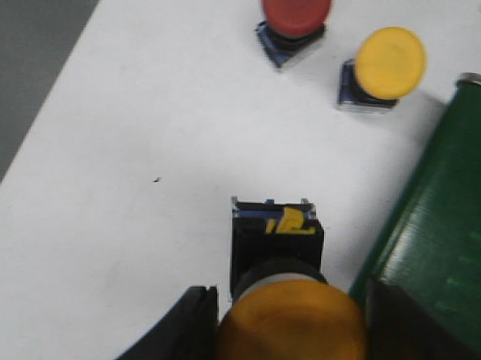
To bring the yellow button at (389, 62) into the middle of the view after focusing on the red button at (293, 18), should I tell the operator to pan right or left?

right

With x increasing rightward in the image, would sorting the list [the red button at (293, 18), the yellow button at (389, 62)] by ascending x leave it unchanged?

yes

